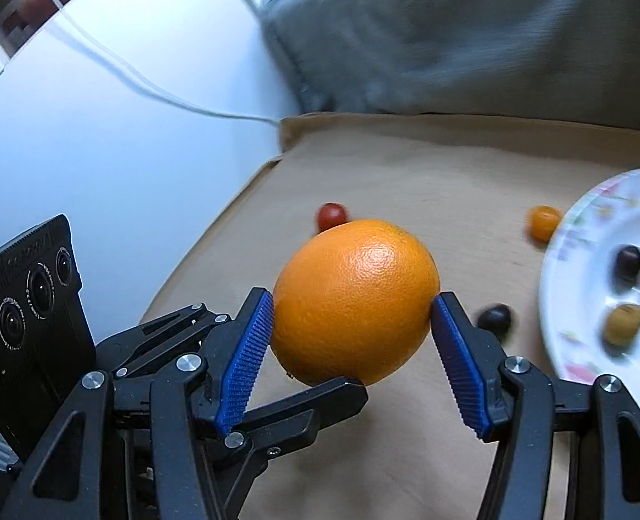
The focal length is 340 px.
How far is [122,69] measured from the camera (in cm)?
31.7

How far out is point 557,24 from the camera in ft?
0.473

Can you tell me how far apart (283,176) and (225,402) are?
1.324 feet

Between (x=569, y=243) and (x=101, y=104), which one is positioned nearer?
(x=569, y=243)

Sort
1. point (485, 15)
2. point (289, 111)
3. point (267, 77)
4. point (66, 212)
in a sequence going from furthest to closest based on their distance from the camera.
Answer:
point (289, 111), point (267, 77), point (66, 212), point (485, 15)

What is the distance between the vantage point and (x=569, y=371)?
0.129 meters

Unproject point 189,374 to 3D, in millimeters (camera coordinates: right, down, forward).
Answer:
(-32, 28, 75)

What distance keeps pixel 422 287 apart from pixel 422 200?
19.2cm

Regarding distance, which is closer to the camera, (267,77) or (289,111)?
(267,77)

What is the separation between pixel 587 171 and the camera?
0.646 ft

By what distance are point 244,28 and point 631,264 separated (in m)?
0.502

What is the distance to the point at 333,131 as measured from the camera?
1.413 ft

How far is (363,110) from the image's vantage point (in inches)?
15.53

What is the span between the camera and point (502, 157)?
0.845 ft

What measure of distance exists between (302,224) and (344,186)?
2.42 inches

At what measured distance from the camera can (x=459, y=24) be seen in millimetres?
208

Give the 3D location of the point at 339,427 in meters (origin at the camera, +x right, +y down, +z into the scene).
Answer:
(0.011, 0.116, 0.213)

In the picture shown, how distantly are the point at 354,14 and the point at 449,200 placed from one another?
0.211 m

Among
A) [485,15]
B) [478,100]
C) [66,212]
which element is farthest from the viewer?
[66,212]

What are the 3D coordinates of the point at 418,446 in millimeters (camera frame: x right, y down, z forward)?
(56, 115, 178)

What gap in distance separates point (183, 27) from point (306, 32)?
0.541 feet

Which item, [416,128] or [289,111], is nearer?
[416,128]

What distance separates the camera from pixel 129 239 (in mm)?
398
